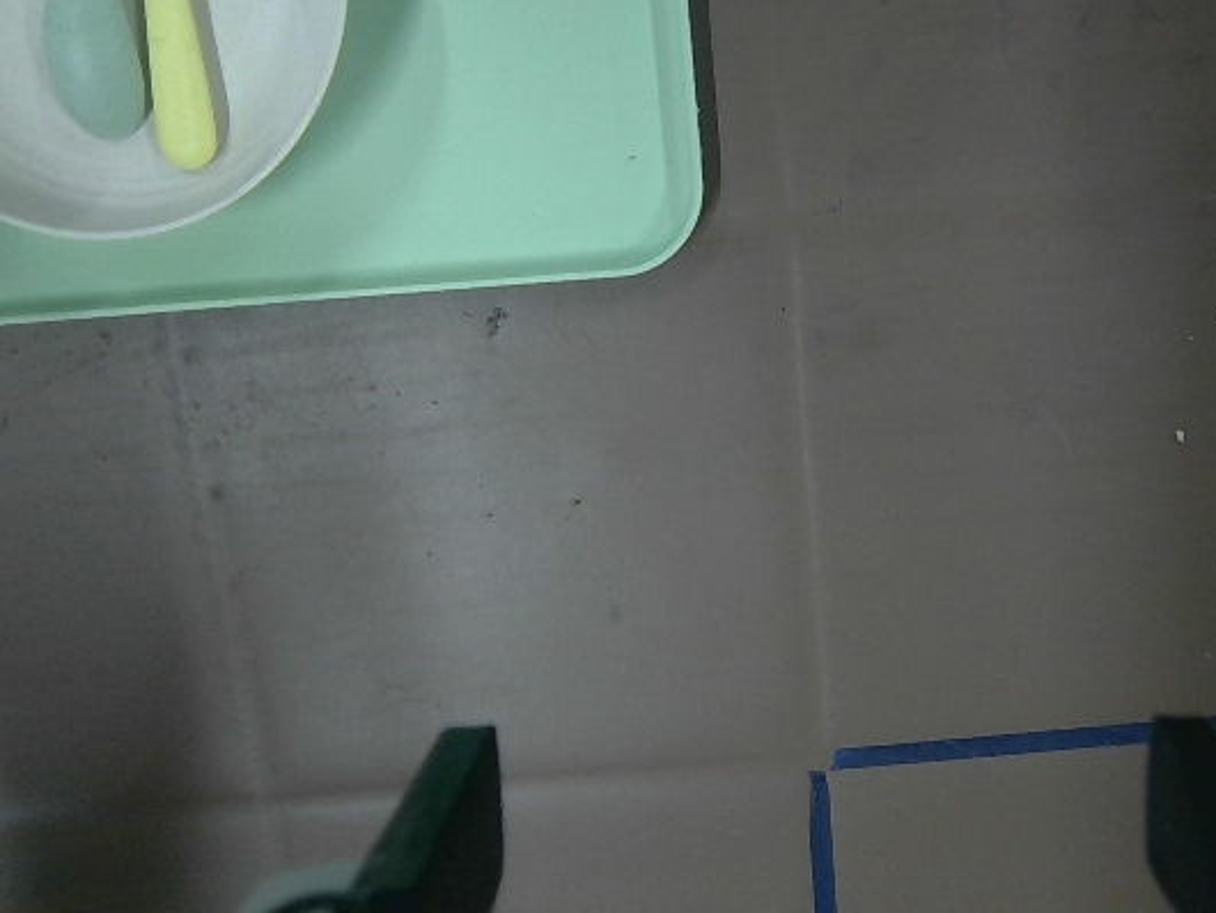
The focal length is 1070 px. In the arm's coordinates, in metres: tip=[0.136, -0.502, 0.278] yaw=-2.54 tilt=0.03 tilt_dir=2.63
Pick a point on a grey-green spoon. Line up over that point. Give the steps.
Grey-green spoon: pixel (95, 51)
Going straight down, the gripper lands at: (763, 413)
Error right in the image: about -0.251 m
Error up in the image: about 0.150 m
Image right, in the arm's axes = (cos(yaw), sin(yaw)) = (cos(-2.54), sin(-2.54)) = (-0.824, -0.566)
Image up, in the arm's axes = (-sin(yaw), cos(yaw)) = (0.566, -0.824)
Move = error right * image right + error up * image up = -0.251 * (-0.824, -0.566) + 0.150 * (0.566, -0.824) = (0.292, 0.018) m
Goal = tip + move = (0.136, -0.502) + (0.292, 0.018) = (0.428, -0.484) m
Length of the move = sqrt(0.292^2 + 0.018^2) = 0.293 m
Lined up to begin with (within 0.02 m)? 0.293 >= 0.02, so no
